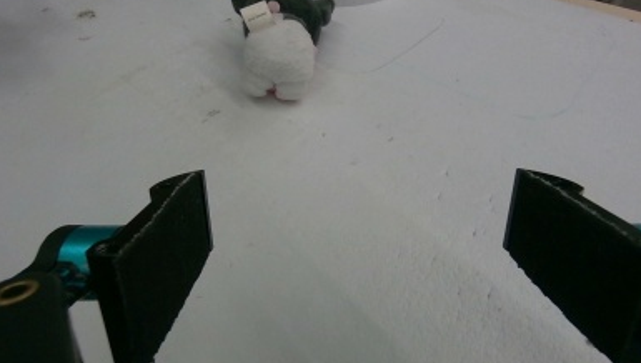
(1) Is the surface at [310, 142] nearer to the point the photo was taken from than the surface at [263, 238]?
Solution: No.
(2) In the actual world, the surface at [305, 154] is how far from the surface at [310, 142], in centimeters? Just the number.
Solution: 1.2
(3) camera to the surface at [77, 14] distance pls
(in centimeters) Just the number.
Solution: 37.5
(4) Estimate the camera's range to the surface at [495, 235]. (in centimeters) Just the number.
Solution: 18.9
(5) What is the distance between the camera and the surface at [248, 183], in centimeters? Just the number.
Solution: 21.4
